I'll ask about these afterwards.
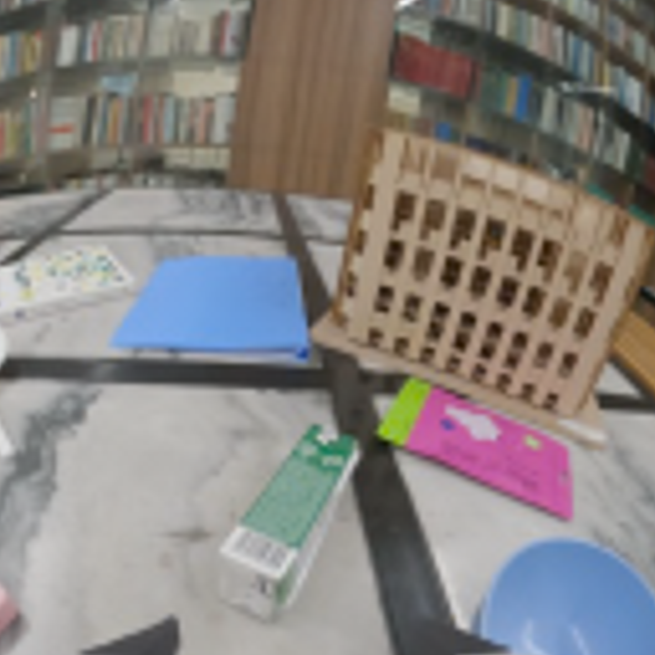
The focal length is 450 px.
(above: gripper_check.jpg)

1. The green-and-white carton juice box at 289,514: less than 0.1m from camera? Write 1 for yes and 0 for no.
0
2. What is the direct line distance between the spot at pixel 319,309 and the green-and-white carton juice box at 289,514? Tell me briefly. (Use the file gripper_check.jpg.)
Around 0.42m.
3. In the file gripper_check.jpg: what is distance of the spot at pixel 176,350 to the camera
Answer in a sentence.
I'd say 0.48m.
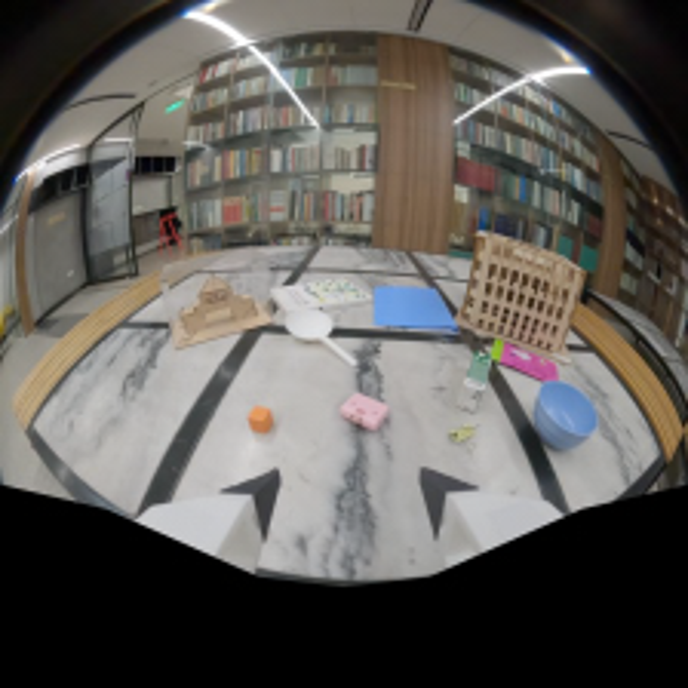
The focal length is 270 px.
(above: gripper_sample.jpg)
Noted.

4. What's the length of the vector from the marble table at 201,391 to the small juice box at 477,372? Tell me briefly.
Approximately 0.51m.
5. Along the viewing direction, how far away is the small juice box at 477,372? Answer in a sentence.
It's about 0.44m away.
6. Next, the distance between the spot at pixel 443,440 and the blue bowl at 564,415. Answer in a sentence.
It's about 0.27m.
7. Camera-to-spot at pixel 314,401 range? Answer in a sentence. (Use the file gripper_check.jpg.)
The depth is 0.43m.
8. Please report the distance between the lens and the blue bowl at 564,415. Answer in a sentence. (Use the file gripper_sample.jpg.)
Its depth is about 0.37m.
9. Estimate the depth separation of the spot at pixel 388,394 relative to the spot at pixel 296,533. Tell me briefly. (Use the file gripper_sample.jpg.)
By about 0.22m.
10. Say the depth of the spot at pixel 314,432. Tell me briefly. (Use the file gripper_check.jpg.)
About 0.31m from the camera.
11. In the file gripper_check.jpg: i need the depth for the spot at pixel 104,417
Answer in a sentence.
The spot at pixel 104,417 sits about 0.36m away.
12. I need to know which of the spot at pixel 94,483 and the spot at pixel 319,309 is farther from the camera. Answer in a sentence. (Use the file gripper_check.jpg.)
The spot at pixel 319,309 is more distant.
